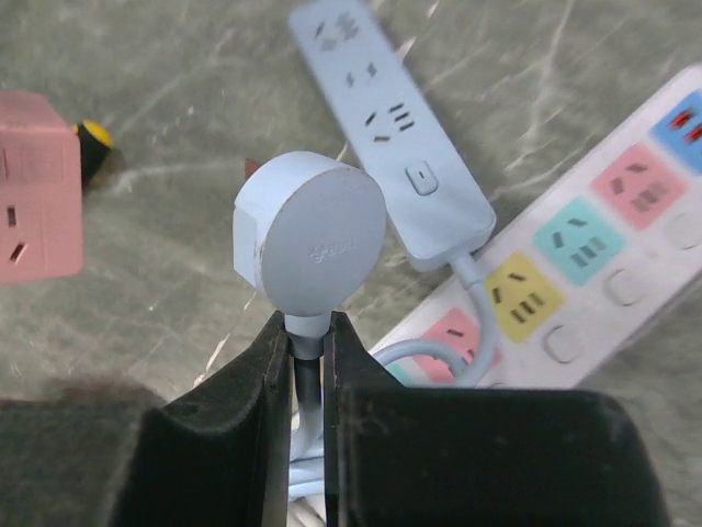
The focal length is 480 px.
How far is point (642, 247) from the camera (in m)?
0.233
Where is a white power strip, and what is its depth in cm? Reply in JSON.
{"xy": [652, 205], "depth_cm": 23.6}
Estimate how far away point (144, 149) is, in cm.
30.4
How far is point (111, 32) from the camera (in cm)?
32.1
